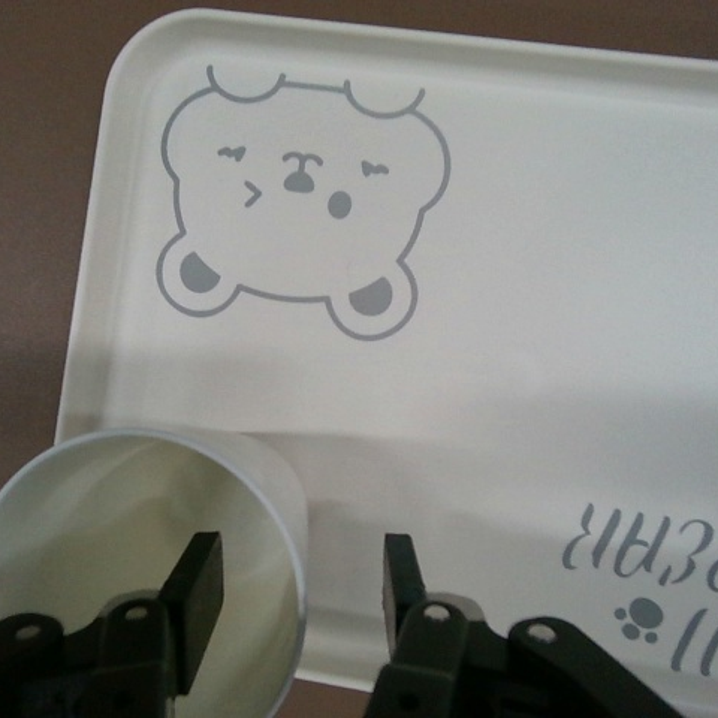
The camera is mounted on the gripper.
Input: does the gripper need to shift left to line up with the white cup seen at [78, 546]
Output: yes
